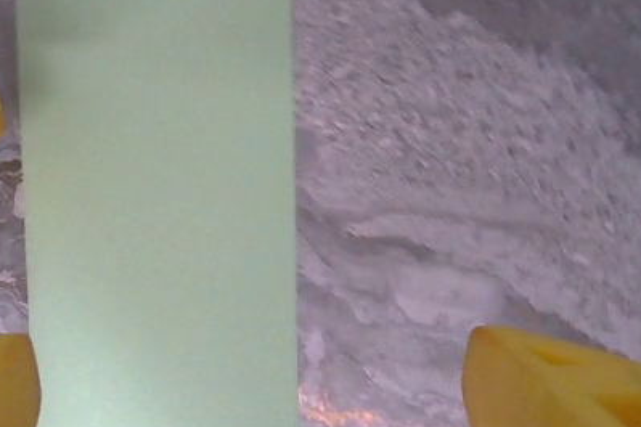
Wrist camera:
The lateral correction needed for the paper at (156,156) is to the left.
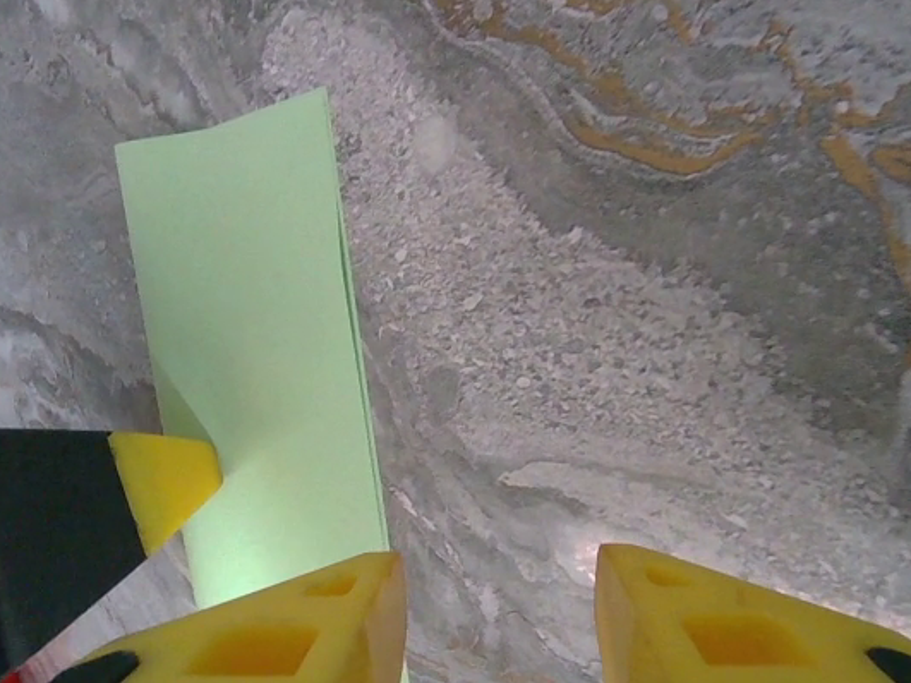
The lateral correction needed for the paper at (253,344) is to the left.
